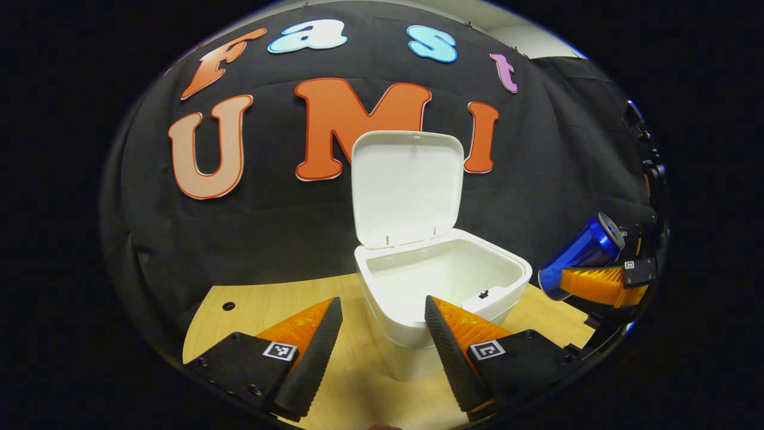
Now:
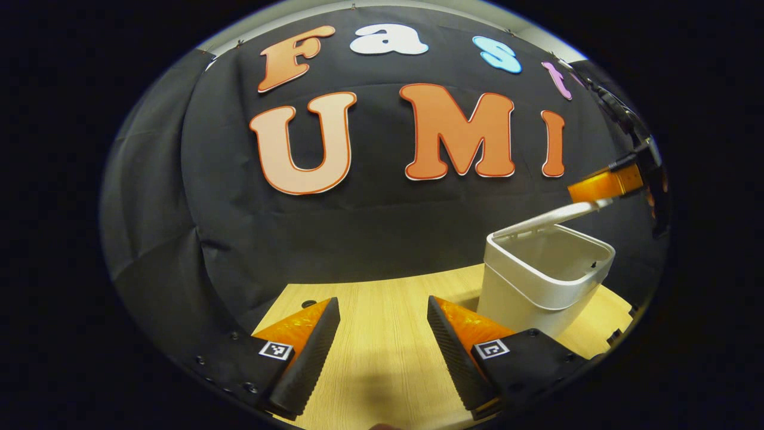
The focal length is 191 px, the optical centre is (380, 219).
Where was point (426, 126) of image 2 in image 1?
[318, 123]
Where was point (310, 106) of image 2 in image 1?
[213, 111]
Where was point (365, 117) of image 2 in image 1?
[262, 119]
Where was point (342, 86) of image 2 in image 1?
[247, 89]
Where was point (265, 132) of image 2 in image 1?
[177, 139]
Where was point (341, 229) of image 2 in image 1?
[241, 232]
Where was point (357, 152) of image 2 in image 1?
[250, 155]
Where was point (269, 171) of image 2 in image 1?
[179, 176]
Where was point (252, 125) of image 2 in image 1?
[169, 133]
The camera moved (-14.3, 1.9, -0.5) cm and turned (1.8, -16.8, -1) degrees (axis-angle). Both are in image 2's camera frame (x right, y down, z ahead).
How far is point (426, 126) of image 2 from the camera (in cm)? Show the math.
In image 1: (318, 123)
Lens distortion: too large to triangulate
Depth by eye ≈ 42.9 cm
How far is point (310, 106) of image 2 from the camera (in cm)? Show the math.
In image 1: (213, 111)
Lens distortion: too large to triangulate
Depth by eye ≈ 39.0 cm
